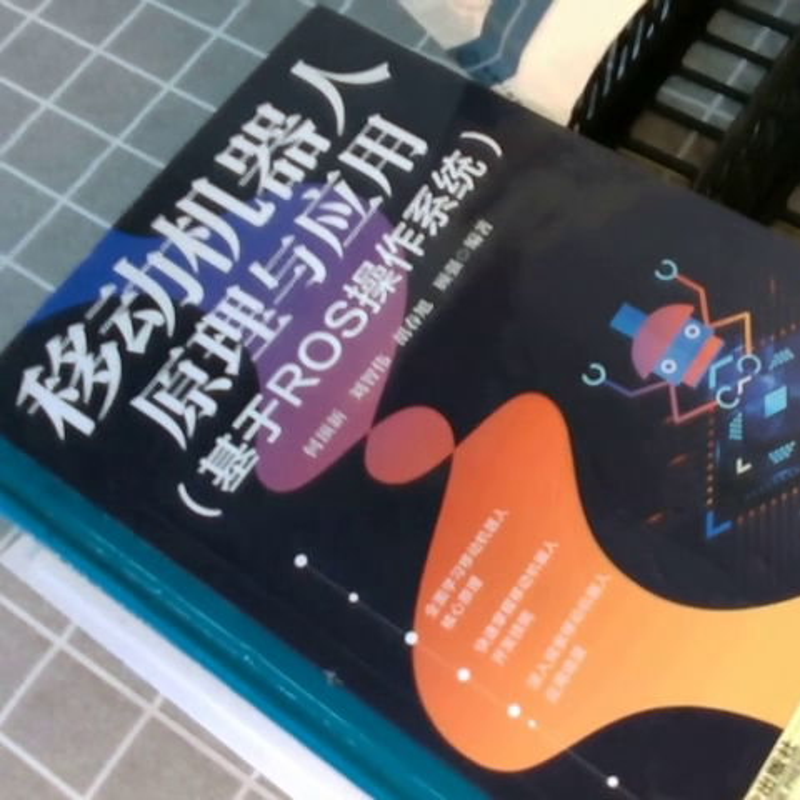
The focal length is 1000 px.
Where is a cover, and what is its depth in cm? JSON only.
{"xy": [554, 450], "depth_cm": 27.7}
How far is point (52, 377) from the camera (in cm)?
30.1
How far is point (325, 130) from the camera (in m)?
0.327
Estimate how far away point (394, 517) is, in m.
0.274
